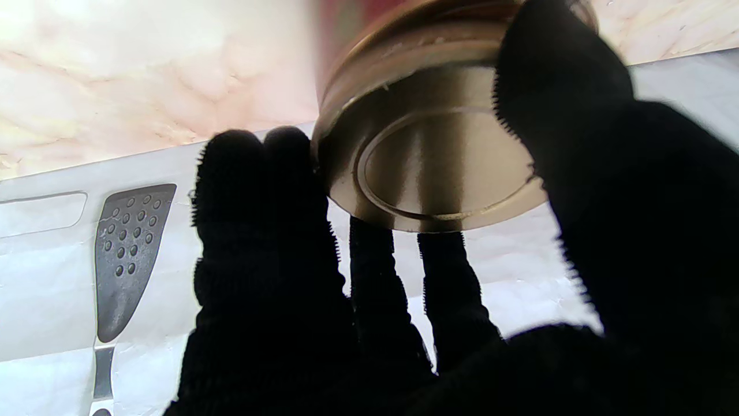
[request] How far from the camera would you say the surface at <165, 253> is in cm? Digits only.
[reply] 34.2
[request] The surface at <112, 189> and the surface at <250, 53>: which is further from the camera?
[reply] surface at <112, 189>
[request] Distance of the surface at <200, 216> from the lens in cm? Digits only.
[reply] 7.9
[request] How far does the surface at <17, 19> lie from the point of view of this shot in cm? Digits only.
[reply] 21.4
